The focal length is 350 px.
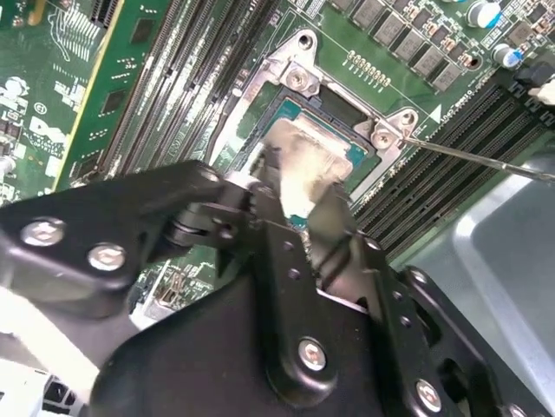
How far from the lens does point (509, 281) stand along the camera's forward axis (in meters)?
0.148

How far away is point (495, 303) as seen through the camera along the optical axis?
0.483 feet

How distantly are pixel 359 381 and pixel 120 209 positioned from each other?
6.3 centimetres

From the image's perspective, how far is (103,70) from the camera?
0.369 feet

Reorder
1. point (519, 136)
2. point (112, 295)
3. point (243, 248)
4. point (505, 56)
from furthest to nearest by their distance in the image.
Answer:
point (519, 136) → point (505, 56) → point (243, 248) → point (112, 295)

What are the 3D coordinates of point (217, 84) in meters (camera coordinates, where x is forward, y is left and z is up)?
(0.144, 0.025, 0.051)

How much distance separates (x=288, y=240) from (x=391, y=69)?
92 millimetres

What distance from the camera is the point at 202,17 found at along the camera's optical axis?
0.129 m

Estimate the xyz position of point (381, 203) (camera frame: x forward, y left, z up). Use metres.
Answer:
(0.174, -0.054, 0.002)

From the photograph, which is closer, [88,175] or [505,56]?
[505,56]

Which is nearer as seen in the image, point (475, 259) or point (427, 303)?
point (427, 303)

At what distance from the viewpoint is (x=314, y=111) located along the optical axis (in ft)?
0.482

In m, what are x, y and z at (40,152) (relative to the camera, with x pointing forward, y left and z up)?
(0.165, 0.114, 0.026)

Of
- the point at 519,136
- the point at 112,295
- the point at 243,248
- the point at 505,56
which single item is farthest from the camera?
the point at 519,136

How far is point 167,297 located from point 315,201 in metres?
0.121

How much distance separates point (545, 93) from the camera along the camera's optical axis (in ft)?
0.423

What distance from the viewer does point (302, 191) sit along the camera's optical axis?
0.166 m

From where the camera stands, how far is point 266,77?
142 mm

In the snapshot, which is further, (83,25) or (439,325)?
(83,25)

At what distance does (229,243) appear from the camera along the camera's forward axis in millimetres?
106

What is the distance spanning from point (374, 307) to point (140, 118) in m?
0.124

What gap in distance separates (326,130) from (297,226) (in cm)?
5.3

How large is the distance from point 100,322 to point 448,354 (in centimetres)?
9.1
